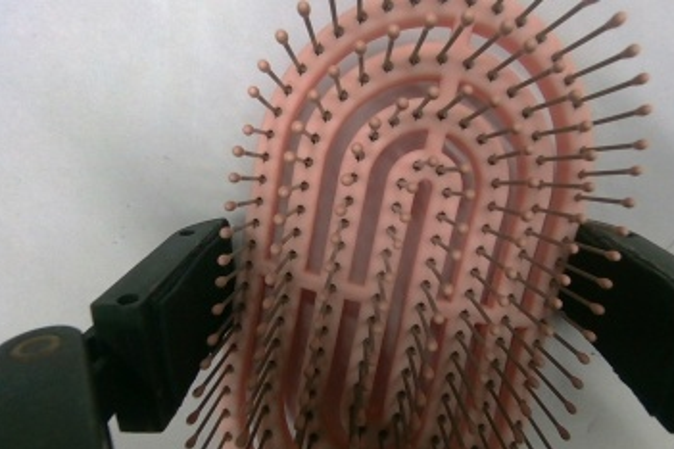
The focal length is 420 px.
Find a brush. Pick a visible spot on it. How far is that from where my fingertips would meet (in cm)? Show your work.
Where the fingertips would meet: at (397, 254), depth ≈ 11.2 cm
Brush: at (423, 177), depth ≈ 7.8 cm
Ahead = object depth - fingertip depth = 7.8 - 11.2 = -3.4 cm
Right of the fingertips ≈ 0.2 cm
Down from the fingertips ≈ -1.6 cm
Total distance = √(ahead² + right² + down²) = √((-3.4)² + 0.2² + (-1.6)²) = 3.8 cm
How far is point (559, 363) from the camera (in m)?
0.101
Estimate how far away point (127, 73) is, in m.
0.096
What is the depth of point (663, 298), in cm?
6.4
